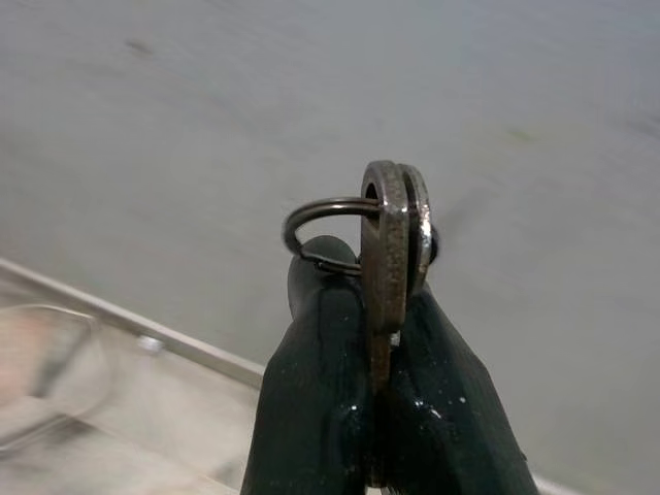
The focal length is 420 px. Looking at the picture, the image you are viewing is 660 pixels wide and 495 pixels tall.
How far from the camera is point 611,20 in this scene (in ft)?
0.75

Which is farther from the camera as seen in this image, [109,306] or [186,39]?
[109,306]

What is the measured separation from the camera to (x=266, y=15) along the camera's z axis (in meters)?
0.30

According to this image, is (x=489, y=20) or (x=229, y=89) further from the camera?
(x=229, y=89)

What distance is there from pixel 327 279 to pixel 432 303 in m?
0.02

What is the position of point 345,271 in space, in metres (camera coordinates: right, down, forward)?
(0.003, 0.004, 0.080)

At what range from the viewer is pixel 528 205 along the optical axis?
0.33m

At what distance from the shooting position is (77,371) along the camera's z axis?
81.7 cm

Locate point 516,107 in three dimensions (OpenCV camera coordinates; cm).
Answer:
(12.6, -9.7, 27.9)

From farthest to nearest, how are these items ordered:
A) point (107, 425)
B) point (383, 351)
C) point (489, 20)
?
point (107, 425)
point (489, 20)
point (383, 351)

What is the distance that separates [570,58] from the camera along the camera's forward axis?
24.8 centimetres

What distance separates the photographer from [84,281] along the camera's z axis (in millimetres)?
794

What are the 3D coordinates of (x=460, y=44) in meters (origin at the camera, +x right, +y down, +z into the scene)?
(0.084, -0.132, 0.265)

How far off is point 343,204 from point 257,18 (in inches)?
11.40

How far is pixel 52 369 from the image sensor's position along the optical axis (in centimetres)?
81.7

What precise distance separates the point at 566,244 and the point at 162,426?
749 millimetres

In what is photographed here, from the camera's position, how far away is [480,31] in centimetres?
25.6

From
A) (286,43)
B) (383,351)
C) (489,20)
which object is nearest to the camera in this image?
(383,351)

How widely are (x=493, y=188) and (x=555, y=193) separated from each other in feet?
0.15

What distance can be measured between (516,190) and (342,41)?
6.73 inches

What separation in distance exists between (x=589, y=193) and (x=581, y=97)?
0.07m

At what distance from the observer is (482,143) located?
306 mm

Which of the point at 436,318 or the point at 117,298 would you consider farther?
the point at 117,298
